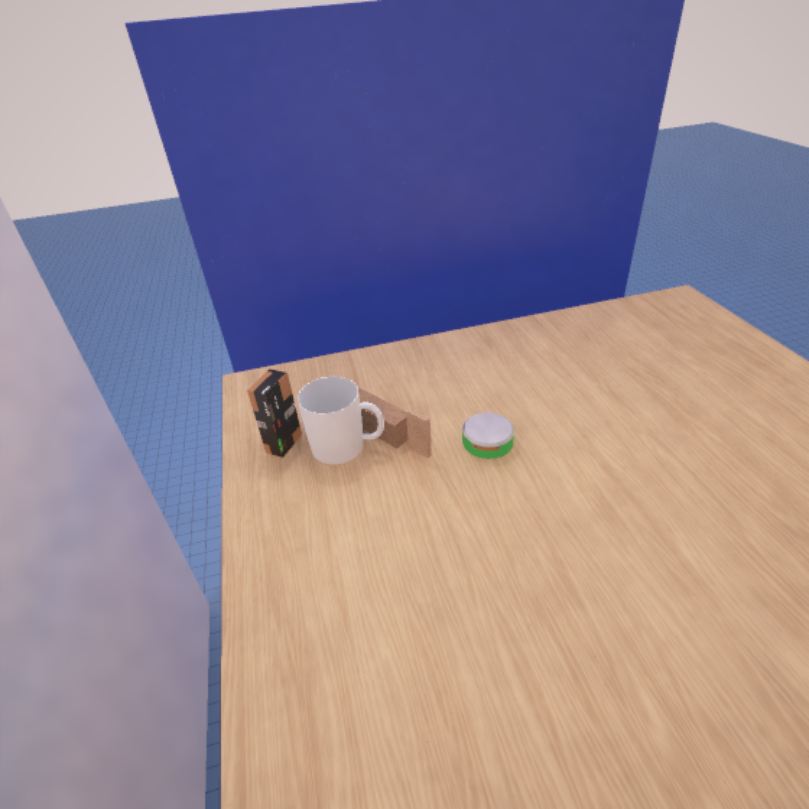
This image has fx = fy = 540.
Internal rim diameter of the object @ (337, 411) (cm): 9.5
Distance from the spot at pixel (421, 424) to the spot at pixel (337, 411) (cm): 13.3
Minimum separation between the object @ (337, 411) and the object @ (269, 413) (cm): 2.6
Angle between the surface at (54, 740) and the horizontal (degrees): 90
